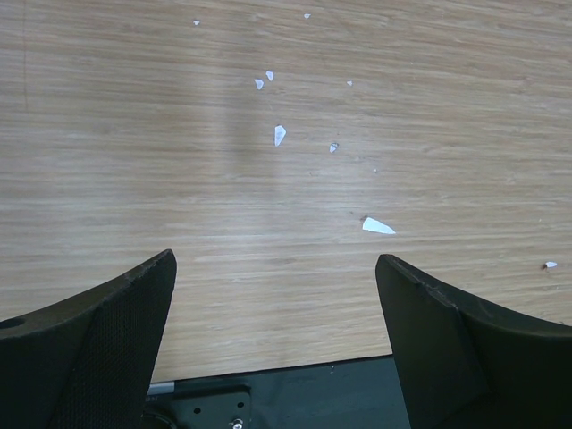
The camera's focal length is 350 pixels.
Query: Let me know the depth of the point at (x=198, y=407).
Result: Approx. 0.326 m.
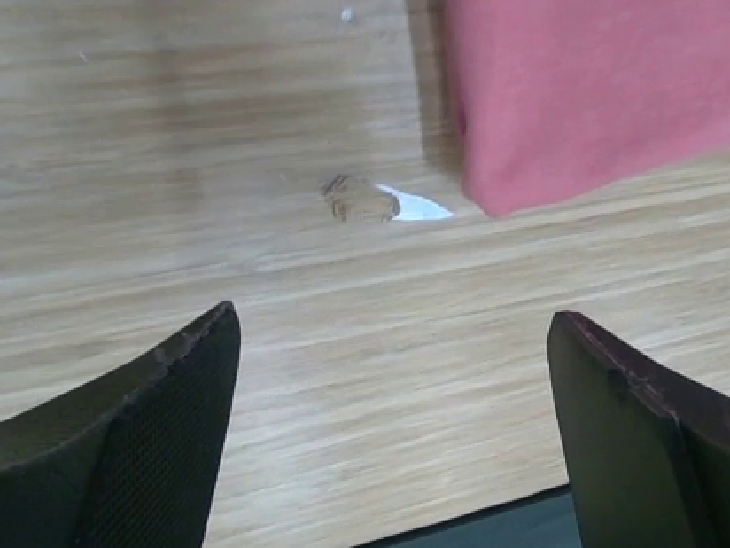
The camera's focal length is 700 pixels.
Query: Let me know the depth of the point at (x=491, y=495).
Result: Approx. 0.276 m.
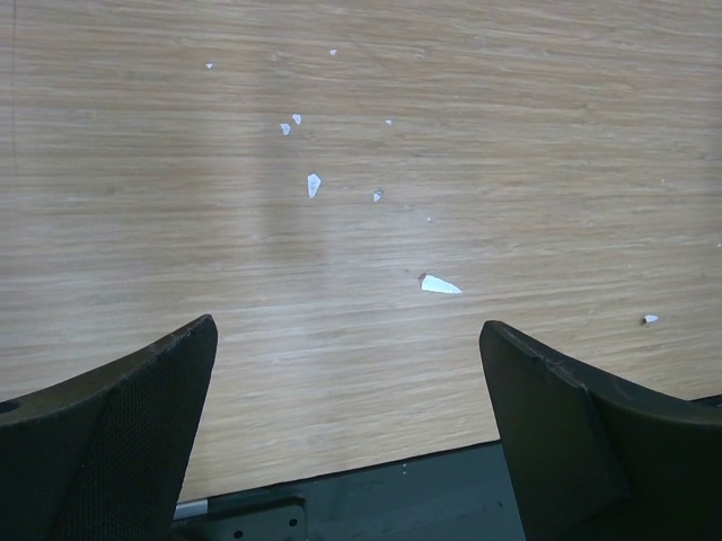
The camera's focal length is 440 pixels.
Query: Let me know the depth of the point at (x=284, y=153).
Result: Approx. 0.298 m.
